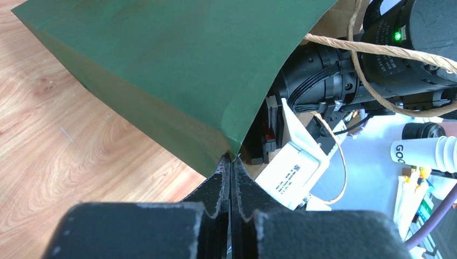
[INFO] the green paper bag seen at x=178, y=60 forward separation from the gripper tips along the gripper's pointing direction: 0.048 meters
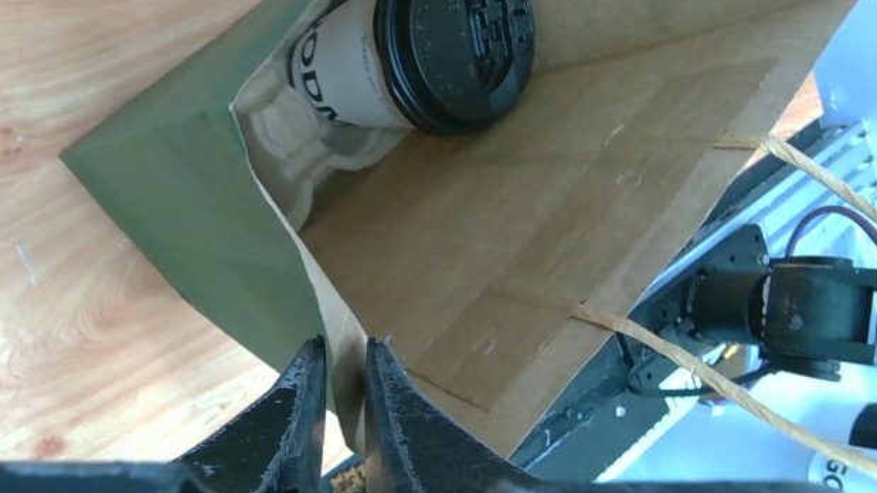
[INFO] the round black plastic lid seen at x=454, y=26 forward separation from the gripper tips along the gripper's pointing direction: 0.186 meters
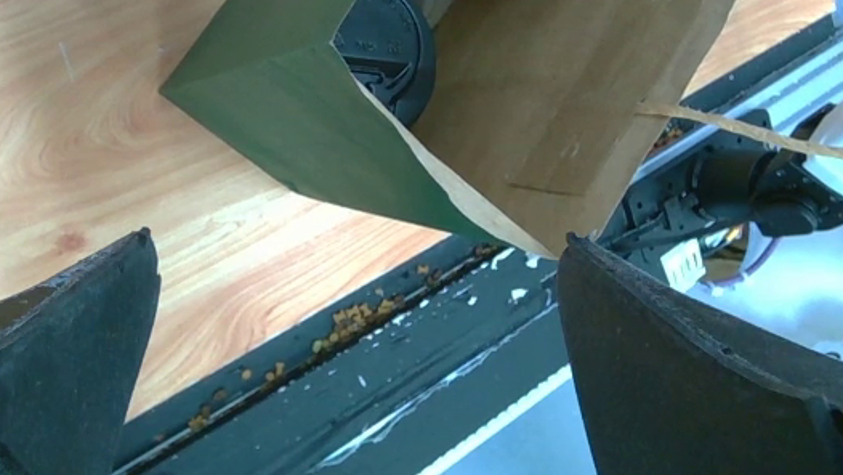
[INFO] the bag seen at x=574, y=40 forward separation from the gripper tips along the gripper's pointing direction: 0.149 meters
